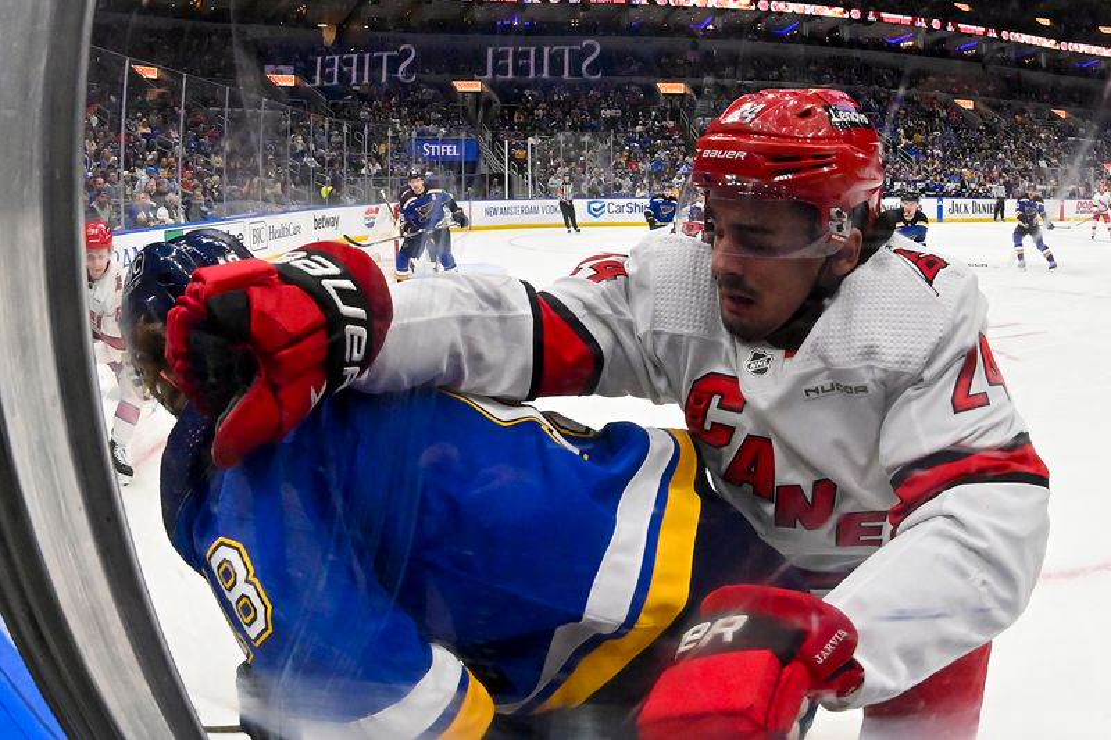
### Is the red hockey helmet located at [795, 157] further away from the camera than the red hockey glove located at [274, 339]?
Yes

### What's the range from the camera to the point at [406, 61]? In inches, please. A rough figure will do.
59

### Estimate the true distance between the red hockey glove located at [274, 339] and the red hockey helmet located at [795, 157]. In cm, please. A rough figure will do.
81

